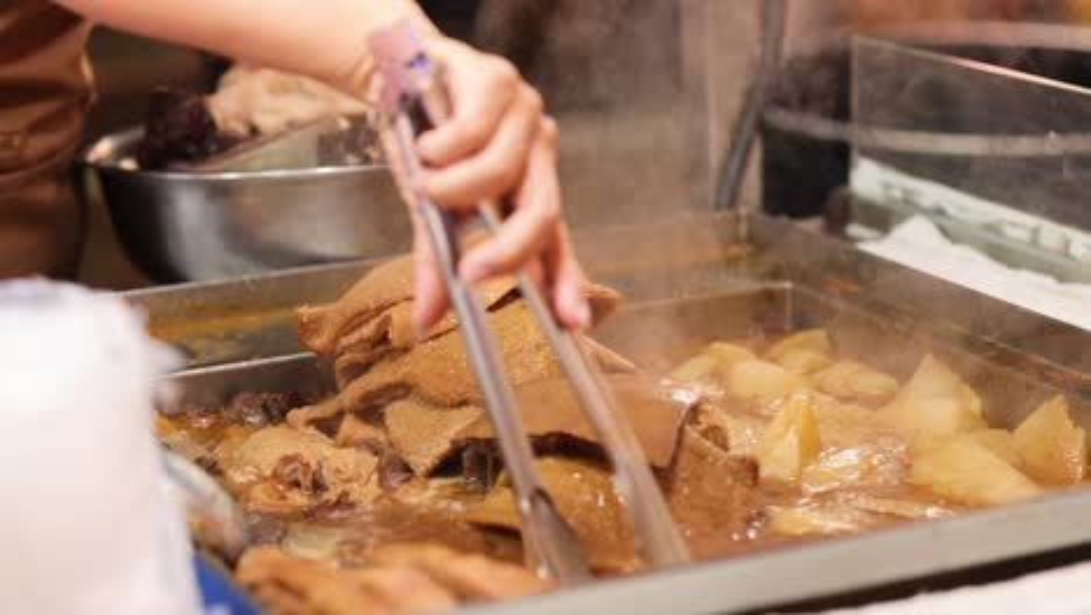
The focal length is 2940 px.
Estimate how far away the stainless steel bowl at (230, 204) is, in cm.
180.1
